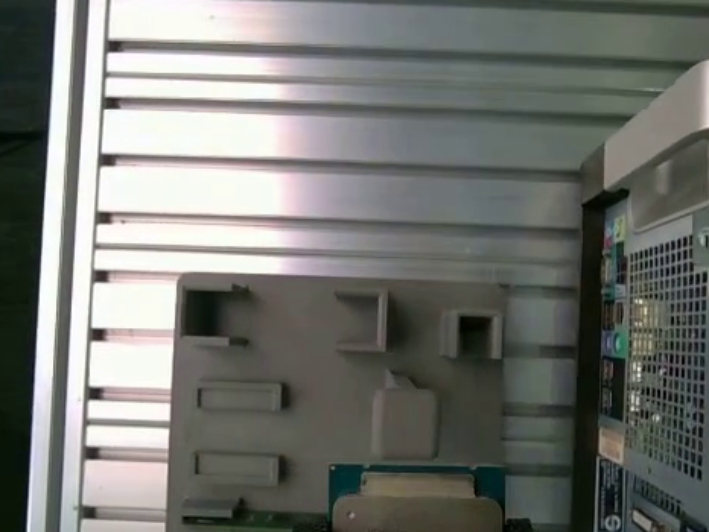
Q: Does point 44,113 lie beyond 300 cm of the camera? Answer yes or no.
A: No.
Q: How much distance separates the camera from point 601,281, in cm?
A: 37.8 cm.
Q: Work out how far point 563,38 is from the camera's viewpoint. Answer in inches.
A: 16.6 in.
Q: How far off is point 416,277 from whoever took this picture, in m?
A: 0.408 m.
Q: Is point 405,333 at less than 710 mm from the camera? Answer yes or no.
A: Yes.
